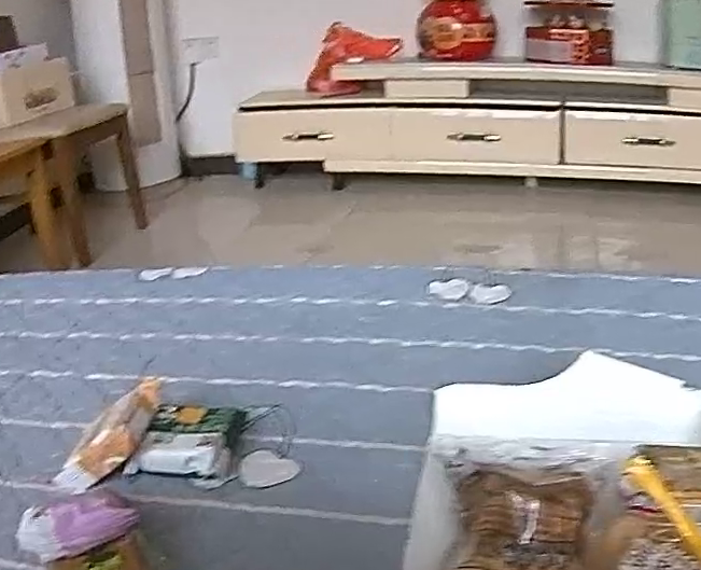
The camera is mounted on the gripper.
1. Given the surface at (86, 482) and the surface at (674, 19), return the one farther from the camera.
Given the surface at (86, 482) and the surface at (674, 19), the farther one from the lens is the surface at (674, 19).
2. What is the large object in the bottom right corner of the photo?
It is an open white box with brown items in clear packaging inside.
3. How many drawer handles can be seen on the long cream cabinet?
Three drawer handles can be seen on the cabinet.
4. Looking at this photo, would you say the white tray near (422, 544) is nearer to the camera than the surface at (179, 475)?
yes
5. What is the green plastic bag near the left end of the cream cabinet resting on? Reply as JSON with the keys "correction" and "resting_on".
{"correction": "The bag is red, not green.", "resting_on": "the top of the cream cabinet"}
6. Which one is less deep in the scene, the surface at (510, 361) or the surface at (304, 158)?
In the comparison between the surface at (510, 361) and the surface at (304, 158), the closer to the camera is the surface at (510, 361).
